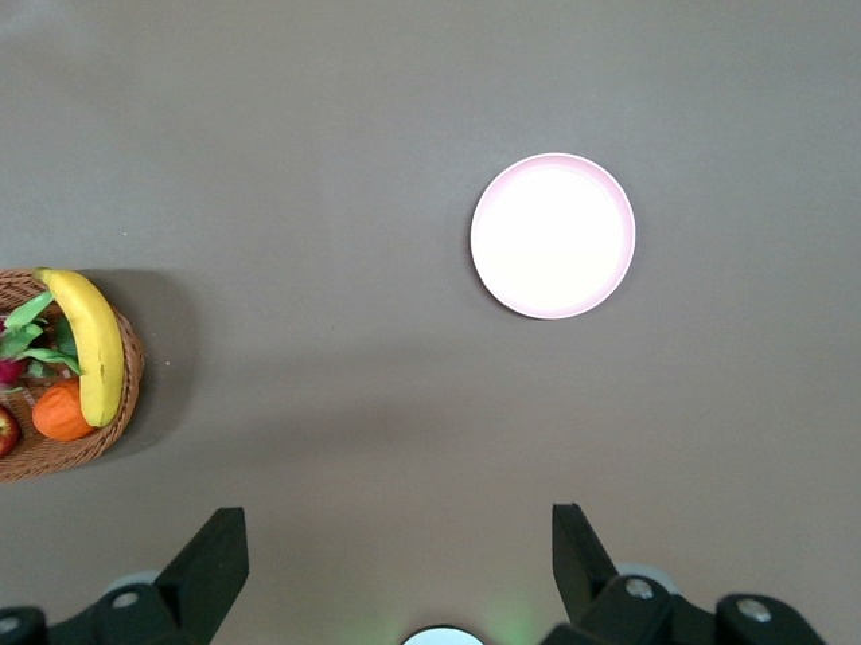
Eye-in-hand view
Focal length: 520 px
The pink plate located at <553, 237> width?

19.9 cm

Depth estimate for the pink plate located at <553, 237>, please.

63.7 cm

